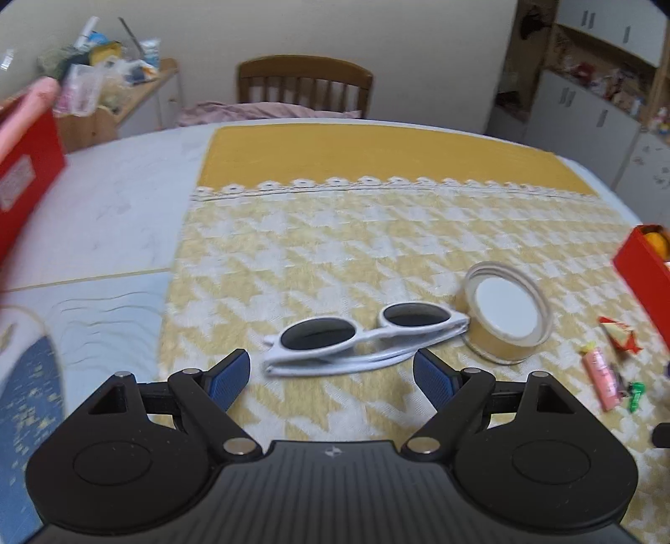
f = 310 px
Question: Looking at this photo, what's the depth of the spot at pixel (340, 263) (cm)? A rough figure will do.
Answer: 24 cm.

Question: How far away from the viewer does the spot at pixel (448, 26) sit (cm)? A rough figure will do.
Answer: 85 cm.

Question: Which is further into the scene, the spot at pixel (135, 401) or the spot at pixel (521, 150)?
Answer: The spot at pixel (521, 150).

